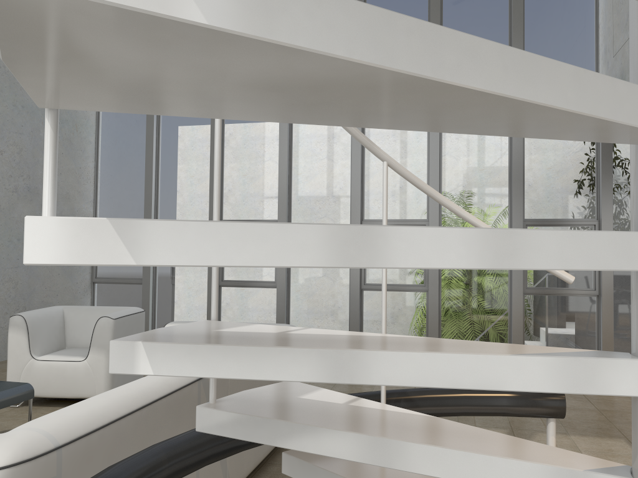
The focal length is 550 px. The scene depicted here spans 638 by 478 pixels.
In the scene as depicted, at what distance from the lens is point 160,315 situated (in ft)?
23.7

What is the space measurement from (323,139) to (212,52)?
21.0ft

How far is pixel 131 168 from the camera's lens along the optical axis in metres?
7.41

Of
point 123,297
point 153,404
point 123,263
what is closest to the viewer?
point 123,263

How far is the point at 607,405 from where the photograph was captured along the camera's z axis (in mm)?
4442

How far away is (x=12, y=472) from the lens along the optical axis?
124 cm

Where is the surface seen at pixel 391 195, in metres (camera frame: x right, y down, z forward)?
(0.87, -0.52, 6.60)

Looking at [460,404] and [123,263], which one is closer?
[123,263]

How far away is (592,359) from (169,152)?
698 cm

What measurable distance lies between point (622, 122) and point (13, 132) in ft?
21.7

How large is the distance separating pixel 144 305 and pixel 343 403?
6278 millimetres

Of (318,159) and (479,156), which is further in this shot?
(318,159)

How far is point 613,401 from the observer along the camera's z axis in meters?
4.56

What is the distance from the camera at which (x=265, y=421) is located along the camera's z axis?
48.0 inches

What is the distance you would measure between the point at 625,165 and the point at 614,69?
1107 mm

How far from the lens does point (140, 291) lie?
7.31 metres

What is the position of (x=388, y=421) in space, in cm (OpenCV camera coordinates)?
(15, 40, 120)

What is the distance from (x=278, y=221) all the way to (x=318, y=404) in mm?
5511

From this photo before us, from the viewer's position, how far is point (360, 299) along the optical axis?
6594 mm

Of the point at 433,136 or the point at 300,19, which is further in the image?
the point at 433,136

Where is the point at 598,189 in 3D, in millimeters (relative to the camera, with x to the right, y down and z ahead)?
(3063, -543, 6057)

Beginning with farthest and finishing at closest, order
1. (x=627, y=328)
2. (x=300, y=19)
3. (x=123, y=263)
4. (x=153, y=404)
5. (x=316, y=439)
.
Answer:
1. (x=627, y=328)
2. (x=153, y=404)
3. (x=316, y=439)
4. (x=123, y=263)
5. (x=300, y=19)

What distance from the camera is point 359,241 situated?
29.4 inches
